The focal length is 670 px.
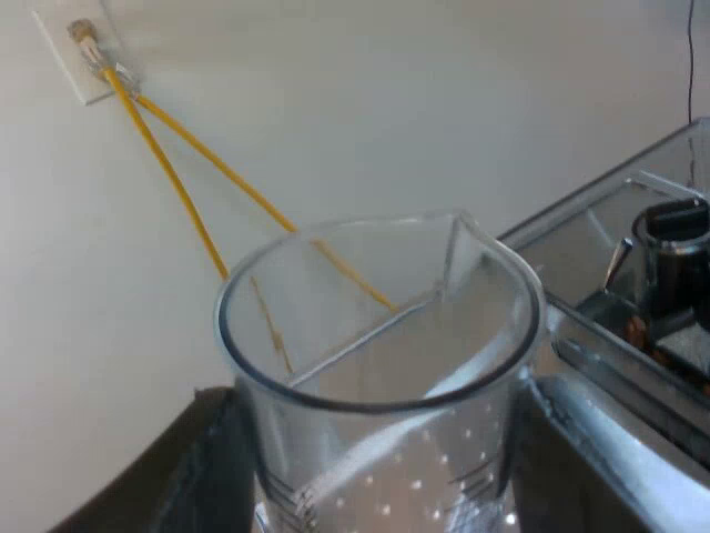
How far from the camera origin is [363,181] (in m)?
1.049

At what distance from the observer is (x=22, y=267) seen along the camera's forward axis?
0.862 metres

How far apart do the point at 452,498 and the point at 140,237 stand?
2.893ft

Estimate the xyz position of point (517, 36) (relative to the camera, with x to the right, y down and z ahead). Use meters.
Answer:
(0.246, -0.397, 1.088)

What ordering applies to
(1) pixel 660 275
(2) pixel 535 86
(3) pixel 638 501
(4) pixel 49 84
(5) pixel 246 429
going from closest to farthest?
1. (3) pixel 638 501
2. (5) pixel 246 429
3. (1) pixel 660 275
4. (4) pixel 49 84
5. (2) pixel 535 86

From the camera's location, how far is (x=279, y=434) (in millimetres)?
94

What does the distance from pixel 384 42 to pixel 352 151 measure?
0.162m

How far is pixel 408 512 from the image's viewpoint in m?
0.098

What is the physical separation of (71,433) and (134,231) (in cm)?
30.8

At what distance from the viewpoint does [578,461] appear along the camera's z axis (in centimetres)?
8.9

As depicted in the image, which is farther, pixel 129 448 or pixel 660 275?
pixel 129 448

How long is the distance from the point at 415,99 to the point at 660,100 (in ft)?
1.769

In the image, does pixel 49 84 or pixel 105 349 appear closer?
pixel 49 84

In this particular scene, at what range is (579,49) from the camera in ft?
3.785

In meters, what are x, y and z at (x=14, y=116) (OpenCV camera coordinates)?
(-0.412, -0.198, 0.800)

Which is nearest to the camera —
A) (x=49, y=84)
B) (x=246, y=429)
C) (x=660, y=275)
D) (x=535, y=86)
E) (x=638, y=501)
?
(x=638, y=501)

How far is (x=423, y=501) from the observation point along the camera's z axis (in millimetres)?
97

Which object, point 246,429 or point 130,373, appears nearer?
point 246,429

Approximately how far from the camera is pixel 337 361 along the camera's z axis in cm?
13.3

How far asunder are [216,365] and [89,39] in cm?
48.6

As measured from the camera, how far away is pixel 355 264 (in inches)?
5.06

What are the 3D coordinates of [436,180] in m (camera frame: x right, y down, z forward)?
(0.120, -0.170, 1.110)

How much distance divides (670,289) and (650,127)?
1.154 meters
